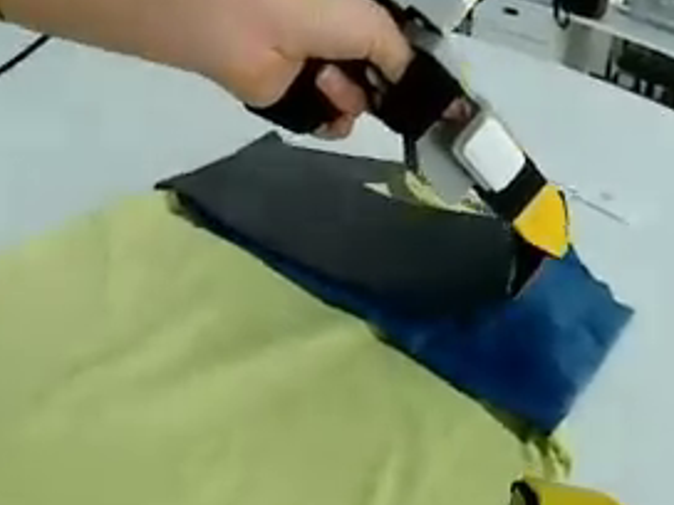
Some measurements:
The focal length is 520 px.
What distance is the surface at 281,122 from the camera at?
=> 229 millimeters.
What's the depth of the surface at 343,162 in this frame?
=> 470 millimeters.
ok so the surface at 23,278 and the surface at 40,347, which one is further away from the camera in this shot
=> The surface at 23,278.
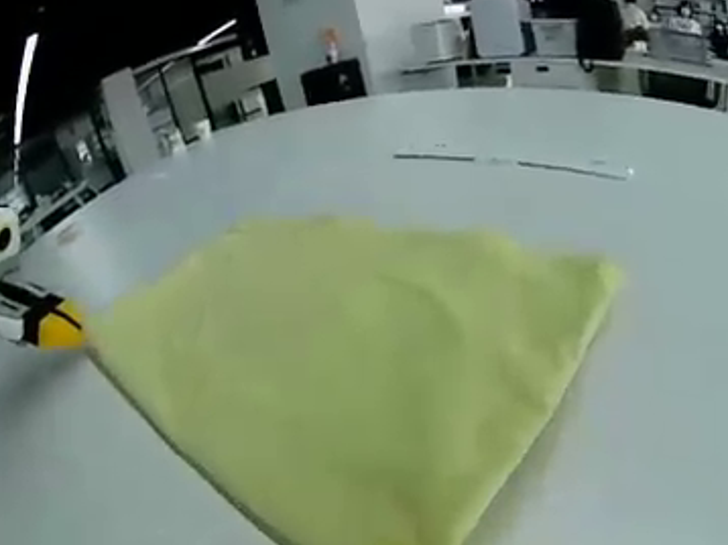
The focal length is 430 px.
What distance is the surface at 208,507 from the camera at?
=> 160 millimeters.
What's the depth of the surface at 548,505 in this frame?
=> 123 millimeters.
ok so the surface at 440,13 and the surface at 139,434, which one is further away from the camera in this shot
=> The surface at 440,13.
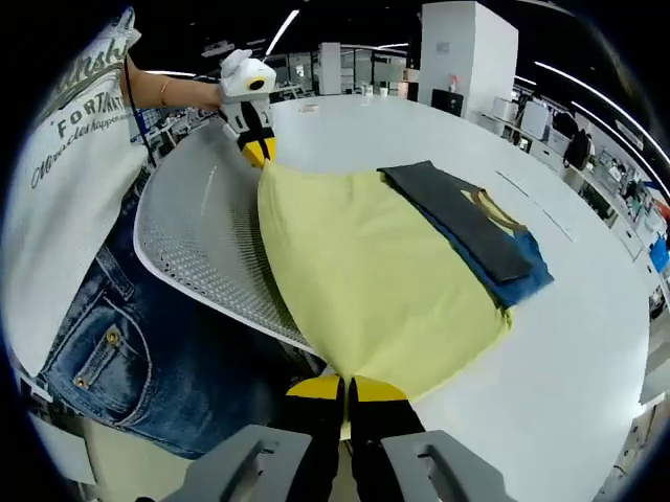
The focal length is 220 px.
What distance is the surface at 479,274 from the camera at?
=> 237 millimeters.
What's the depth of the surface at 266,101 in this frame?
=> 262 millimeters.
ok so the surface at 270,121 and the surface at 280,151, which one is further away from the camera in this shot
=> The surface at 280,151.
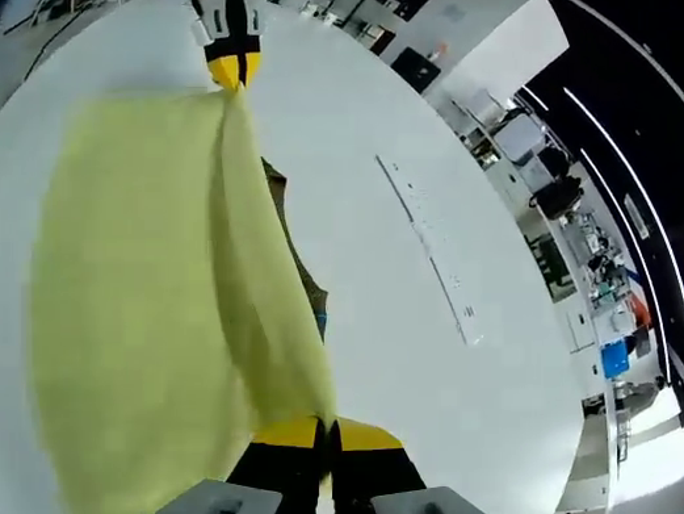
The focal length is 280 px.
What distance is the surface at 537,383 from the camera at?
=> 371 millimeters.
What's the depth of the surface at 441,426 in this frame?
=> 211 millimeters.
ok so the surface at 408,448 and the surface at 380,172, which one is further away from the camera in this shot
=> The surface at 380,172.
